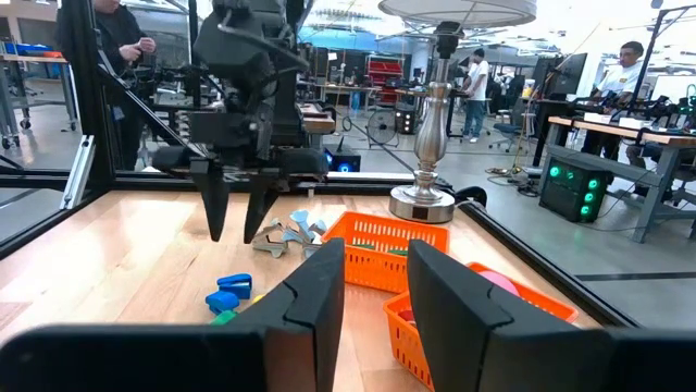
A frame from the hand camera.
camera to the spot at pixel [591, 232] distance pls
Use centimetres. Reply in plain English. Depth: 283.0 centimetres.
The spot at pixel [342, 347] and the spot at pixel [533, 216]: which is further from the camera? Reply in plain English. The farther one is the spot at pixel [533, 216].
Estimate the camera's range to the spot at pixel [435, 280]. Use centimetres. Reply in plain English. Around 8.0 centimetres.
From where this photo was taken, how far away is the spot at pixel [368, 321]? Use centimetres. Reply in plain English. The depth is 37.5 centimetres.
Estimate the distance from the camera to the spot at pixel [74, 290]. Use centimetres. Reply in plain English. Roughly 38.8 centimetres from the viewpoint.
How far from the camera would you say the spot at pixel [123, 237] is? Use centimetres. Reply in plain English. 51.1 centimetres or so.
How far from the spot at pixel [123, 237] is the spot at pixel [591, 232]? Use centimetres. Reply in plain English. Approximately 327.1 centimetres.
